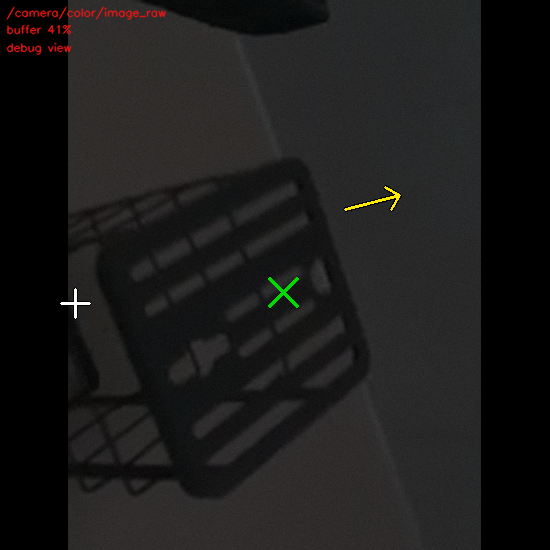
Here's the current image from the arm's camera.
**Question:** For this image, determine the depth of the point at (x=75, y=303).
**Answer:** Approximately 61.9 centimeters.

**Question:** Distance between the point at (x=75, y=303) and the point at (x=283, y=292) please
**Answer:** Approximately 23.5 centimeters.

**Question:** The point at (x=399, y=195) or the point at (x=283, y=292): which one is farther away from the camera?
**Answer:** The point at (x=399, y=195).

